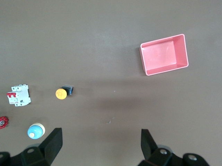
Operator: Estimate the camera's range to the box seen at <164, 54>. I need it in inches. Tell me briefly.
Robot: From the lens, the box seen at <164, 54> is about 19.9 in away.
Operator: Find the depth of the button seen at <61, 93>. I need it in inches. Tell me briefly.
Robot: The estimated depth of the button seen at <61, 93> from the camera is 18.4 in.
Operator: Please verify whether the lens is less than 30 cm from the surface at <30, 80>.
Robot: No
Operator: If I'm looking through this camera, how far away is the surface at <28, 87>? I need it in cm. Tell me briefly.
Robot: The surface at <28, 87> appears at a camera distance of 54.6 cm.
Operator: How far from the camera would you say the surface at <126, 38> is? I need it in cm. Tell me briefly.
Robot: In camera coordinates, the surface at <126, 38> has a depth of 50.1 cm.
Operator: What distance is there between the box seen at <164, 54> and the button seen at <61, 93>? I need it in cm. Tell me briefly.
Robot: Going straight from the box seen at <164, 54> to the button seen at <61, 93> covers 40.3 cm.
